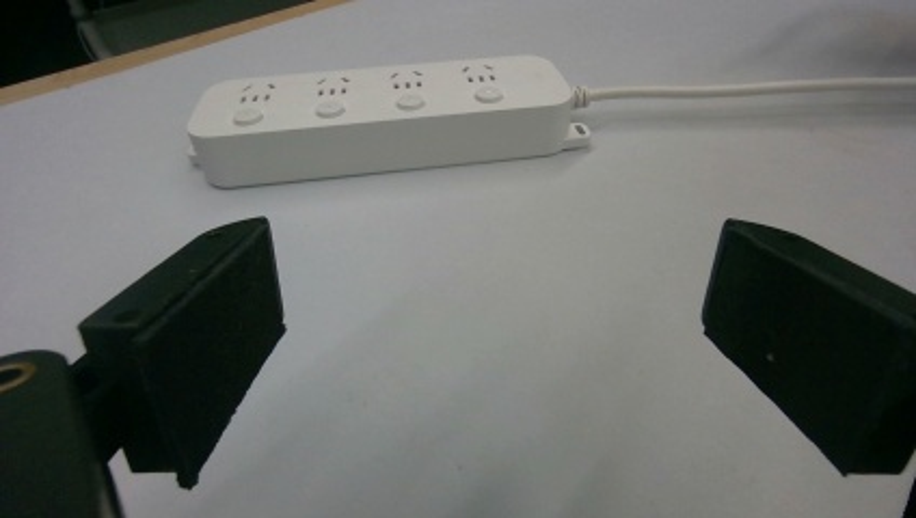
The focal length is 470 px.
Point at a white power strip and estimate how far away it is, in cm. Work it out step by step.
Location: (385, 117)
Endpoints: (192, 137), (570, 99)
Apparent size = sqrt((570 - 192)^2 + (137 - 99)^2) = 380 px
Physical size ≈ 19.4 cm
Distance from the camera = focal length * physical size / apparent size = 470 * 19.4 / 380 = 24.0 cm
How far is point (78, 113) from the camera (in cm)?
32.5
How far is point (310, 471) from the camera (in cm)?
14.4
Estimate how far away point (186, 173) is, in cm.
26.6
